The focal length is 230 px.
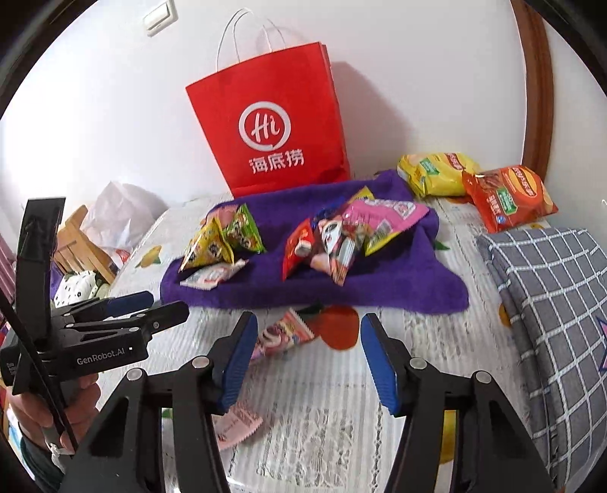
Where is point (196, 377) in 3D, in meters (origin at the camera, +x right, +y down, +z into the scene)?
(-0.038, 0.041, 0.066)

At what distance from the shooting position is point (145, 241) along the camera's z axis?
0.478 meters

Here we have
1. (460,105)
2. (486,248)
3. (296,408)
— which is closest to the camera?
(296,408)

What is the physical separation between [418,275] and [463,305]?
0.067 meters

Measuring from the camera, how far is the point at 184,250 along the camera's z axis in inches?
15.78

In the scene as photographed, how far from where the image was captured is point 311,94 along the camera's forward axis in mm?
278

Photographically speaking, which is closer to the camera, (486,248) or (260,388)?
(260,388)

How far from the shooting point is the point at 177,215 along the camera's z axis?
529 mm

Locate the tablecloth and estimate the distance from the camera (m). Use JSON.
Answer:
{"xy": [323, 410], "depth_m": 0.174}

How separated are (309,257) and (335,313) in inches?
2.91

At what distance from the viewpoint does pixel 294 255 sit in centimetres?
26.8

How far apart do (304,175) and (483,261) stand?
1.009 feet

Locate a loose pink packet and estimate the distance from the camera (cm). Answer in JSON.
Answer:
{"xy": [283, 336], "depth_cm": 21.8}

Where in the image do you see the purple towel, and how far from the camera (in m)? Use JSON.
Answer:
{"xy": [398, 281], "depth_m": 0.216}

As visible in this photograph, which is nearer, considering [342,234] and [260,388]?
[260,388]

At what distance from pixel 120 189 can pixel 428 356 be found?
771 mm

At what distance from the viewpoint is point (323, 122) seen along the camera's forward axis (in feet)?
1.016

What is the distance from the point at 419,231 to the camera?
0.255 meters

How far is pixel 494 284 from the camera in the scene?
213 mm

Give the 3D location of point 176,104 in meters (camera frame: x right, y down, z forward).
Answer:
(-0.307, -0.359, 0.391)
